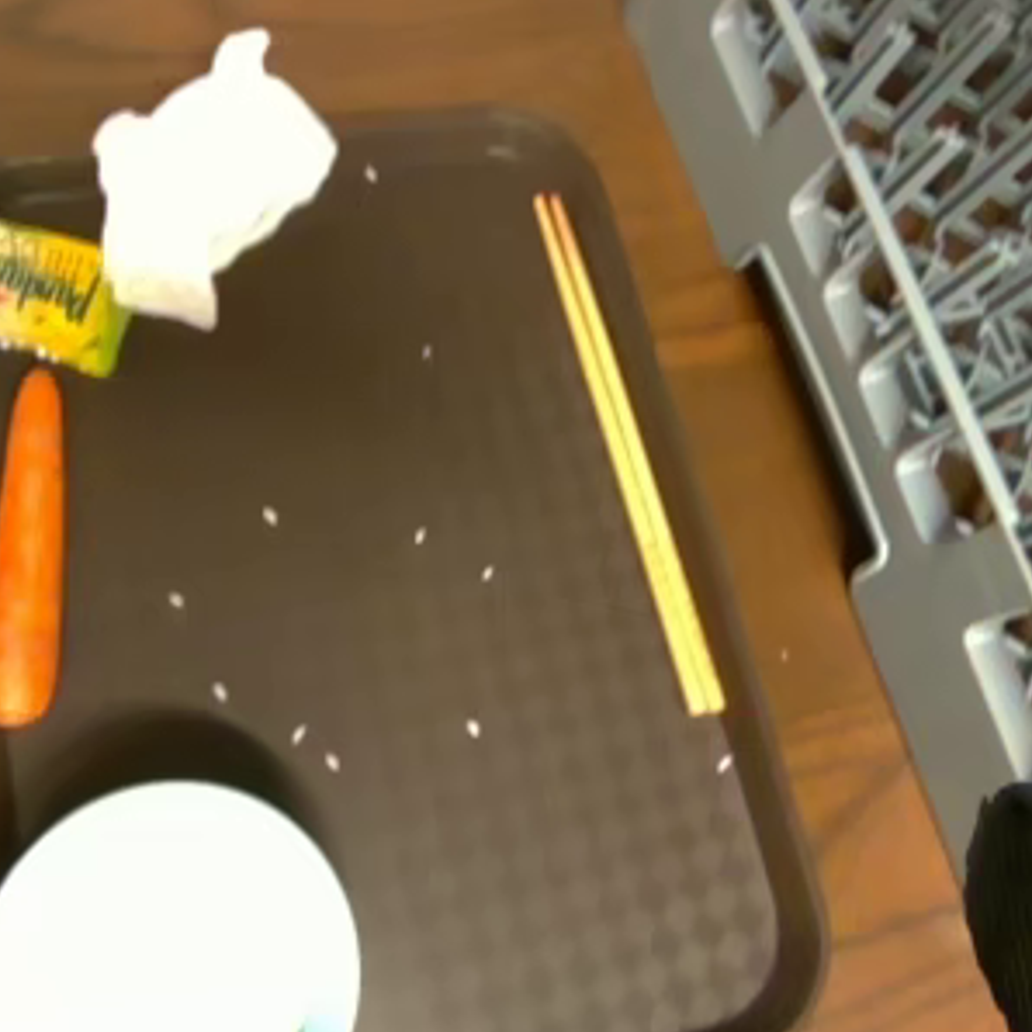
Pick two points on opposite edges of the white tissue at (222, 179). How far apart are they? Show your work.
Real span ≈ 11.0 cm
Endpoints: (105, 259), (317, 115)
Span in the image = √((317 − 105)² + (259 − 115)²) = 256 px
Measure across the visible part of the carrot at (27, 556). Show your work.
Real span ≈ 13.4 cm
Endpoints: (6, 726), (50, 376)
Span in the image = √((50 − 6)² + (726 − 376)²) = 353 px
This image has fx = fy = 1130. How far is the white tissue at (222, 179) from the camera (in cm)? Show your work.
Depth = focal length × real span ÷ span in the image = 1130 × 11.0 ÷ 256 = 48.6 cm
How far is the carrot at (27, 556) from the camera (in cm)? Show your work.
Depth = focal length × real span ÷ span in the image = 1130 × 13.4 ÷ 353 = 42.9 cm
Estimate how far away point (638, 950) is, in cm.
42.1
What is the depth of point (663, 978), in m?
0.42
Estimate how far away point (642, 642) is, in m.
0.46
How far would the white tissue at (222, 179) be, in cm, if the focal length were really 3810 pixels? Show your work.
Depth = focal length × real span ÷ span in the image = 3810 × 11.0 ÷ 256 = 163.7 cm
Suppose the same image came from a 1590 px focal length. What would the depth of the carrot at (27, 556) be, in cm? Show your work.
Depth = focal length × real span ÷ span in the image = 1590 × 13.4 ÷ 353 = 60.4 cm
